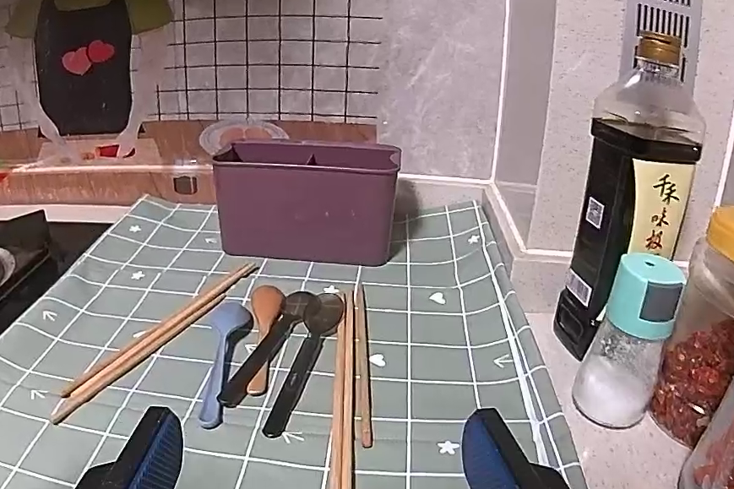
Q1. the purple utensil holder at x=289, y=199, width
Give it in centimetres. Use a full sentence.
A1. The purple utensil holder at x=289, y=199 is approximately 18.1 centimetres in width.

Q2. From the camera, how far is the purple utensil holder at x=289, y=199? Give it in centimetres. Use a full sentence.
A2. The z-distance from the camera to the purple utensil holder at x=289, y=199 is 51.6 centimetres.

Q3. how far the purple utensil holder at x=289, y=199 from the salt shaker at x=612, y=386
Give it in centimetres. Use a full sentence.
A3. Taking depth into account, the purple utensil holder at x=289, y=199 and the salt shaker at x=612, y=386 are 34.4 centimetres apart.

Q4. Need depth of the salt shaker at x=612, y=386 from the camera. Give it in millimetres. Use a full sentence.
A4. From where the picture was taken, the salt shaker at x=612, y=386 is about 315 millimetres away.

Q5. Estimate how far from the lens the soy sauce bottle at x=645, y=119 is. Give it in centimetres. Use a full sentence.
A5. Seen from the camera, the soy sauce bottle at x=645, y=119 lies at a depth of 29.8 centimetres.

